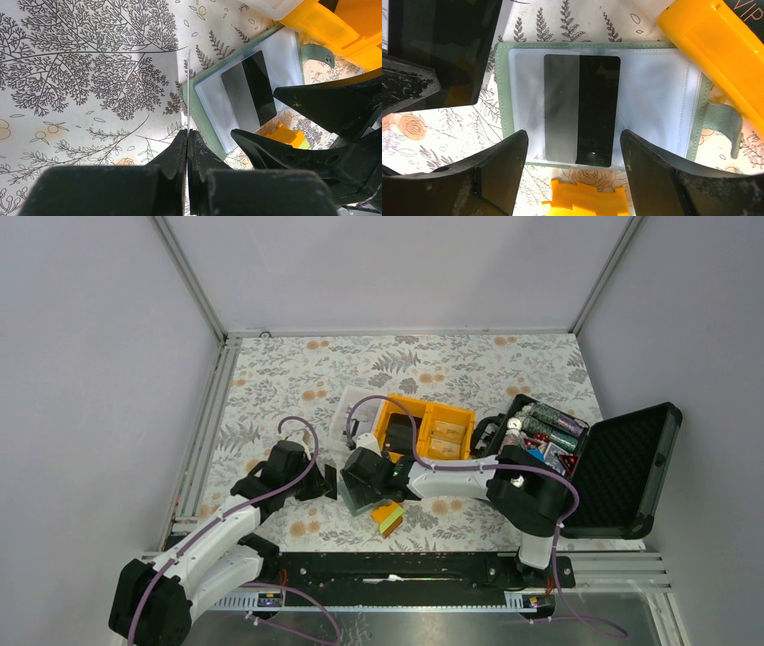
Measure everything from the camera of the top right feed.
> Does the black card @ [598, 113] lie closer than 6cm to the tips of the claw? True or false?
true
> The gripper needs to line up with the card holder @ [652, 98]; what side-to-side move does that take in centimeters?
5.9cm right
> Tell me whether the jaws would still fall short of the card holder @ [652, 98] once pushed 3cm along their axis. True or false?
false
